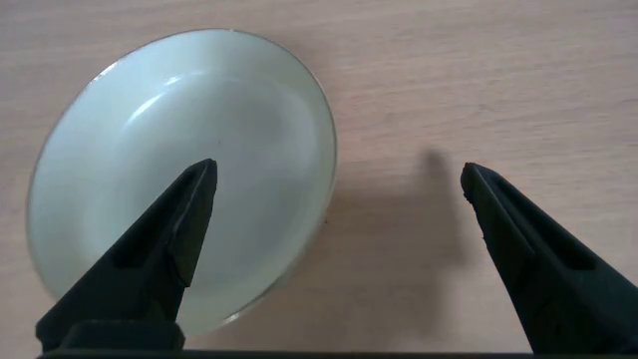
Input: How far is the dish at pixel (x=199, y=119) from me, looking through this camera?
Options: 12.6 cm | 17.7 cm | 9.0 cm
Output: 17.7 cm
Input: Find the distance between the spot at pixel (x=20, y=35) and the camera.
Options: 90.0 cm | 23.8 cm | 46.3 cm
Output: 23.8 cm
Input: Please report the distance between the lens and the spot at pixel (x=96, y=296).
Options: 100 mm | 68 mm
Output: 68 mm
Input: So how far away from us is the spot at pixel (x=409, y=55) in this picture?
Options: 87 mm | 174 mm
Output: 174 mm
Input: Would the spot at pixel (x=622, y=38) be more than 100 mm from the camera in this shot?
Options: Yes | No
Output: Yes
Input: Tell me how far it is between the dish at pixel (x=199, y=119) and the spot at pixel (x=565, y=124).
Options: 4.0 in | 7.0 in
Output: 7.0 in
